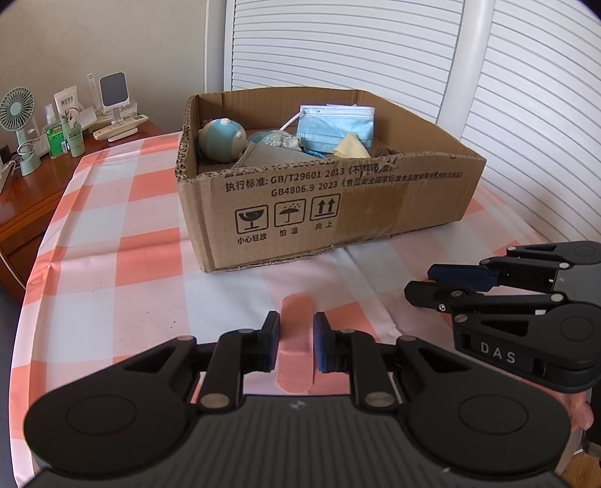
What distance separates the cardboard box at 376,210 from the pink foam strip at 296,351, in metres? 0.120 metres
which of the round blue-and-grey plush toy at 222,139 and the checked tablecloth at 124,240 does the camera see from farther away the round blue-and-grey plush toy
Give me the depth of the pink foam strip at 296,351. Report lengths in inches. 5.2 inches
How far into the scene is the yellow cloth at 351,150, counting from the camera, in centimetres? 26.4 centimetres
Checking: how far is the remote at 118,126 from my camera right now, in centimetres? 48.9 centimetres
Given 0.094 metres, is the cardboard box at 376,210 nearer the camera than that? no
